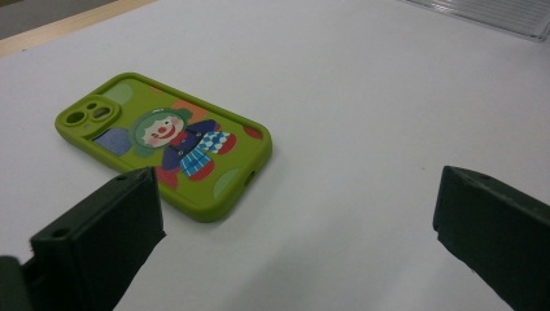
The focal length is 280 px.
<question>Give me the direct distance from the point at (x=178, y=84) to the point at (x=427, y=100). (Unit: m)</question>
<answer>Roughly 0.208 m</answer>
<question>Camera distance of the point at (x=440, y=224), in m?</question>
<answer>Roughly 0.084 m</answer>
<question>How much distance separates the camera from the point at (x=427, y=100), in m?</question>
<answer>Roughly 0.227 m</answer>
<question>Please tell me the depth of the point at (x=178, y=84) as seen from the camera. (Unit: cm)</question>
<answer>Roughly 24.3 cm</answer>
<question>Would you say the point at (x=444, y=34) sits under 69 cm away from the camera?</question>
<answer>Yes</answer>
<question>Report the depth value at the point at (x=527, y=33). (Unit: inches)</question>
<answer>Roughly 10.9 in</answer>
